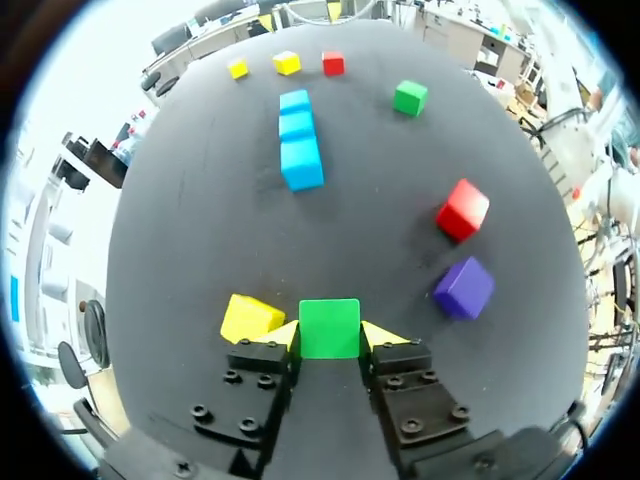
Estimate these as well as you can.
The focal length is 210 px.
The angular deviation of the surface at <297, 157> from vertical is 90 degrees.
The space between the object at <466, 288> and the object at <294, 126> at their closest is 15.2cm.
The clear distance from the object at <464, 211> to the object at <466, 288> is 2.1cm.
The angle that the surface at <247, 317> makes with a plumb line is 87 degrees.
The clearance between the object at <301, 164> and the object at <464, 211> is 9.5cm.
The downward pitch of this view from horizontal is 70 degrees.
